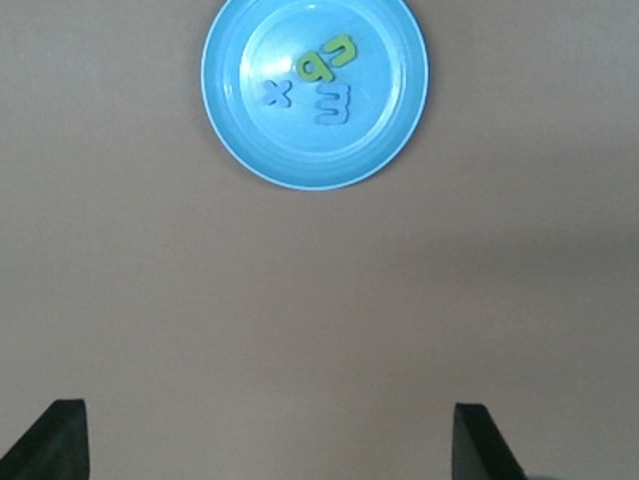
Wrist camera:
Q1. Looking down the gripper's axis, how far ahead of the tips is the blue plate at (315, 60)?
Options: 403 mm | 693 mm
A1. 403 mm

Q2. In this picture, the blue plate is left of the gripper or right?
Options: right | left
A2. right

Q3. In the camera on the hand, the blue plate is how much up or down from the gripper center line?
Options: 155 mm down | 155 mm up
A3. 155 mm up

